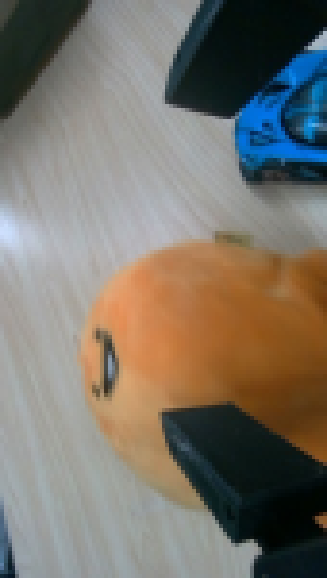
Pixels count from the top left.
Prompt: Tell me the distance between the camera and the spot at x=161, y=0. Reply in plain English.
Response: 249 mm, roughly.

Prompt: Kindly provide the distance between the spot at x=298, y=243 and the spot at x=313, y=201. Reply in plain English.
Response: Estimated: 26 mm.

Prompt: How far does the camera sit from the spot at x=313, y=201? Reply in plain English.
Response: Roughly 179 mm.

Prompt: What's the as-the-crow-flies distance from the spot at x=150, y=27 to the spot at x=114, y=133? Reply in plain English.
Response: 91 mm

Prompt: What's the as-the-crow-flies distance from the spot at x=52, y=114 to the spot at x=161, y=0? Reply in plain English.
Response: Roughly 150 mm.

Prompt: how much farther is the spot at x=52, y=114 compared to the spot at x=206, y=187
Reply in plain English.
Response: The spot at x=52, y=114 is farther by 103 mm.

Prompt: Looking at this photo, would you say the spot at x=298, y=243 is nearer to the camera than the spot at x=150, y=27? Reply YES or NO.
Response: YES

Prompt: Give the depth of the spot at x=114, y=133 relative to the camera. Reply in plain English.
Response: Somewhere near 270 mm.

